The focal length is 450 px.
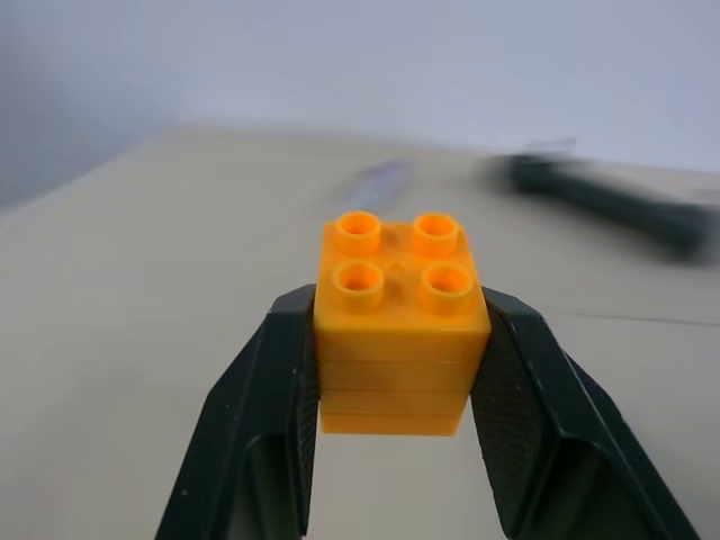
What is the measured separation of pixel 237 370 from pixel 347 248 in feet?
0.108

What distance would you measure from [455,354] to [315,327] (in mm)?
26

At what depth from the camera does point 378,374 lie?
8.5 cm

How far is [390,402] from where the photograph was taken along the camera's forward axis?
0.090 meters

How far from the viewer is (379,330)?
3.04 inches

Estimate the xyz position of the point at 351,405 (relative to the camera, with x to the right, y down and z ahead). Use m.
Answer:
(-0.002, 0.028, 0.091)

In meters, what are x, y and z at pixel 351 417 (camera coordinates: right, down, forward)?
(-0.002, 0.031, 0.093)

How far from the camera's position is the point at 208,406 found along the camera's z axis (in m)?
0.062

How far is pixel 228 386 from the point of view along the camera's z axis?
0.064 meters

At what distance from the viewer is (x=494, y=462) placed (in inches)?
2.91

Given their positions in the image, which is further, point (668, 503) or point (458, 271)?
point (458, 271)

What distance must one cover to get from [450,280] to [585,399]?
30 millimetres

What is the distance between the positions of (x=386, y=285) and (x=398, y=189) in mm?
374

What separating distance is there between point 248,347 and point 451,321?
0.035 metres

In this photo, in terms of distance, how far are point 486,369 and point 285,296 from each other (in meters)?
0.039

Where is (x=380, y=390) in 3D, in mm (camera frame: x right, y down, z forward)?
(4, 24, 88)

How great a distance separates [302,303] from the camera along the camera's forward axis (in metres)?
0.080

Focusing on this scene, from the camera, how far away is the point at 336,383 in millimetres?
87

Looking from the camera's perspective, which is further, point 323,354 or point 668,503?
point 323,354

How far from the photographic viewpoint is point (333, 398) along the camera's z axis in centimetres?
8.9
